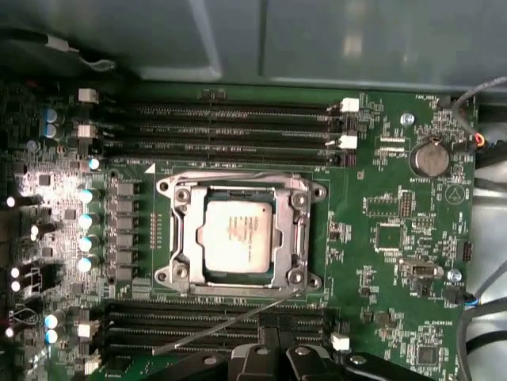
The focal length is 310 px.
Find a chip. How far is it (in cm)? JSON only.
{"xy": [236, 232], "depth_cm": 18.5}
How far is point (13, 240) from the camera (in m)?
0.193
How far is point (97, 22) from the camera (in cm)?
13.1
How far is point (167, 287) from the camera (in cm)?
19.5
